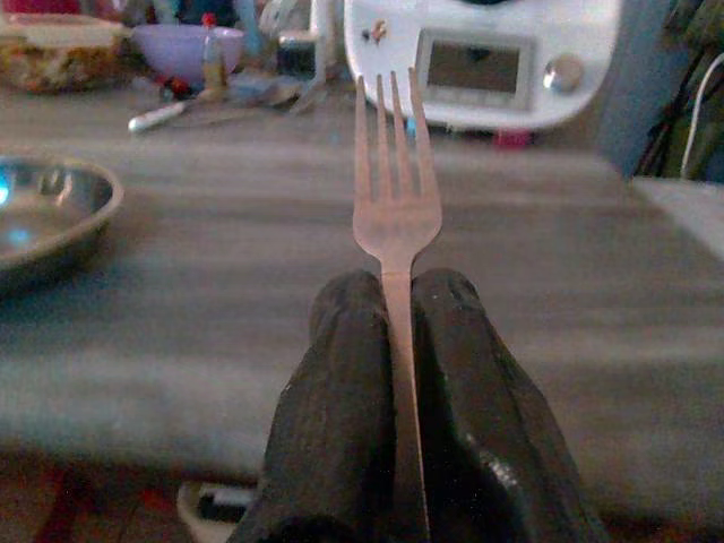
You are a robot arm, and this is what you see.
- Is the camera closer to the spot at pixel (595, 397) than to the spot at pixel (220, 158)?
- yes
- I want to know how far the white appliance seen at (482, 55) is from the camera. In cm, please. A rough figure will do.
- 46 centimeters
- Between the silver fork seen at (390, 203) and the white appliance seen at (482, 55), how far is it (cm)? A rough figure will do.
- 41 centimeters
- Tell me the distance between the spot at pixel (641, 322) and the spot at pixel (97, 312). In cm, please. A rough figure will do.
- 26 centimeters
